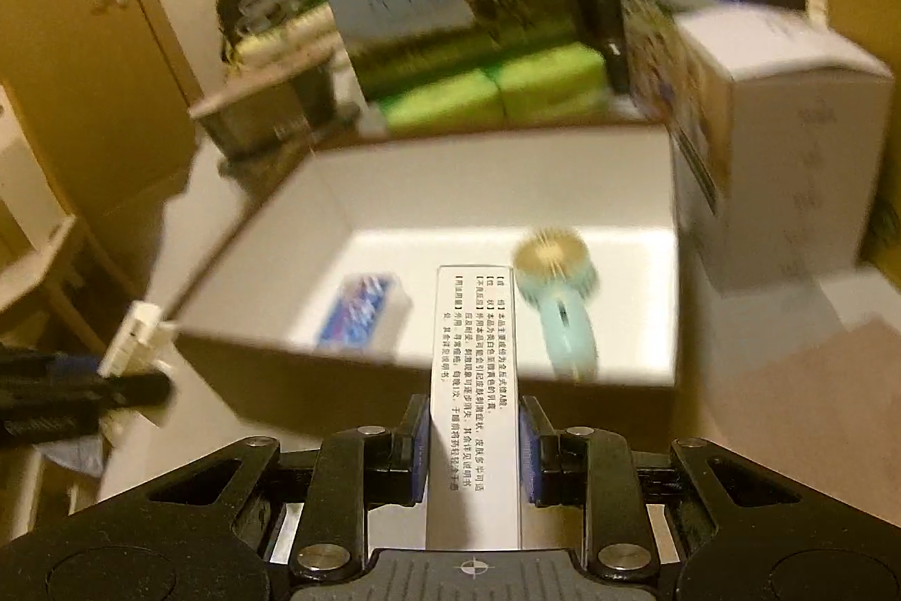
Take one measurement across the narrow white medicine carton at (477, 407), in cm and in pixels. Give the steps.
Actual span ≈ 2.2 cm
Opposite edges: (430, 407), (518, 407)
Apparent span = 518 − 430 = 88 px
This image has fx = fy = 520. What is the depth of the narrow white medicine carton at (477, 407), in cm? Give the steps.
Distance = focal length × actual span / apparent span = 520 × 2.2 / 88 = 13.0 cm
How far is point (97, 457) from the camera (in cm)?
67.4
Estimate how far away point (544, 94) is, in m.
0.55
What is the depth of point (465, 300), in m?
0.15
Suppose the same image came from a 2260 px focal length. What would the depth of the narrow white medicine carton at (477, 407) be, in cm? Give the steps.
Distance = focal length × actual span / apparent span = 2260 × 2.2 / 88 = 56.5 cm
